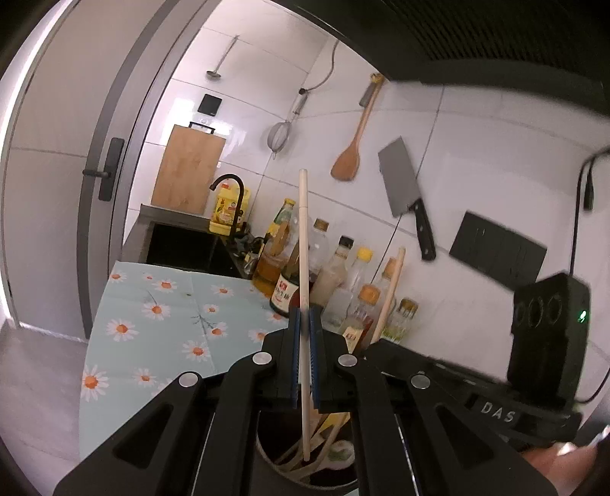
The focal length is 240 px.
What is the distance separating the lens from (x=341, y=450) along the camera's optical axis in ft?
0.522

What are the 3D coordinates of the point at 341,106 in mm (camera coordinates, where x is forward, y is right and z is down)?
(689, 122, -511)

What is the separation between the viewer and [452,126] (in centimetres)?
37.7

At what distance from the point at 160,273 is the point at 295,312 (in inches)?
22.01

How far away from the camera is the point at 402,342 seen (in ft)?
1.374

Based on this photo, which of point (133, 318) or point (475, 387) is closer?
point (475, 387)

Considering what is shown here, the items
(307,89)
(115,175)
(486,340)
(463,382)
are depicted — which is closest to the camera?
(463,382)

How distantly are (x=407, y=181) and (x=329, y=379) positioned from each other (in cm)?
47.6

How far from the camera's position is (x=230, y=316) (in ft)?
1.646

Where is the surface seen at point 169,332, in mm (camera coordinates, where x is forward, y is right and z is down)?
(365, -253, 142)

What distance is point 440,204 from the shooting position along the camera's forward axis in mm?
399

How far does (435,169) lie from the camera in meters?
0.411

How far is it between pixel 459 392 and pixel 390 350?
0.189ft

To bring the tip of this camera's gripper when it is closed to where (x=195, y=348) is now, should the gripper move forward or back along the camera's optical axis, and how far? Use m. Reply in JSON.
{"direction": "forward", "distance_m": 0.232}

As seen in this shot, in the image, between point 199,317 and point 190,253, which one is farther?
point 190,253

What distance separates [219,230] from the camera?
1.009m

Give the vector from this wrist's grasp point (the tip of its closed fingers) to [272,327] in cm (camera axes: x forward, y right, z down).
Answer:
(39.6, -7.9, 13.2)

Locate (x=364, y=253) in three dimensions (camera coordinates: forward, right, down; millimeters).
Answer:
(470, 118, -4)

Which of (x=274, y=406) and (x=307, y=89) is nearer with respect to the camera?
(x=274, y=406)

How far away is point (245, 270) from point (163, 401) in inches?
28.46

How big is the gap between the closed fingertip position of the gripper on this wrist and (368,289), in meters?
0.283

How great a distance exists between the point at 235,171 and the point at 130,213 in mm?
535

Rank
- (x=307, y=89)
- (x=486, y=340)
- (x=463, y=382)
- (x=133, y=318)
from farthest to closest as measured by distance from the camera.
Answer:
(x=307, y=89) → (x=133, y=318) → (x=486, y=340) → (x=463, y=382)

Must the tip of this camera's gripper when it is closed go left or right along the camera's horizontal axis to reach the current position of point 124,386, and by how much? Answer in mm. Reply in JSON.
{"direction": "left", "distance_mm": 254}

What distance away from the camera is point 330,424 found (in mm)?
168

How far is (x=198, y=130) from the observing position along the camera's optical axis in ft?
2.713

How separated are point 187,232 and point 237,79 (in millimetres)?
729
